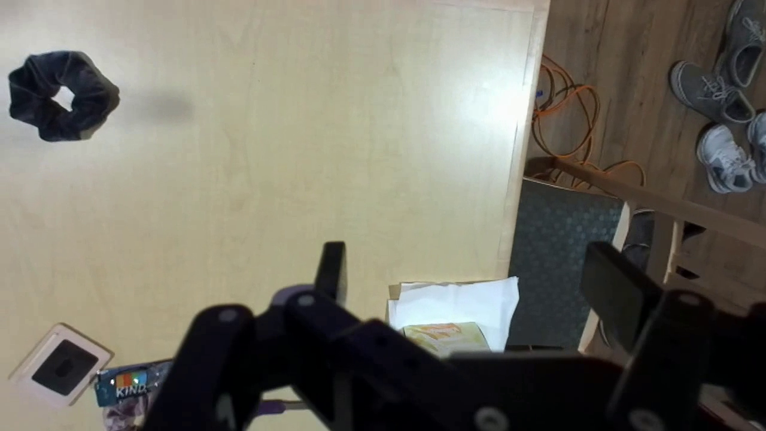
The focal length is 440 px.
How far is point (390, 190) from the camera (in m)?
0.595
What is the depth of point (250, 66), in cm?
52.7
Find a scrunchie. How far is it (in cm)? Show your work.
Pixel: (93, 98)
Edge pixels: (30, 124), (92, 62)
Size in pixels = sqrt((92 - 30)^2 + (124 - 62)^2) = 88 px
Real size ≈ 10.1 cm
Distance from the camera = focal length * real size / size in pixels = 440 * 10.1 / 88 = 50.5 cm
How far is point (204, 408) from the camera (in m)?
0.079
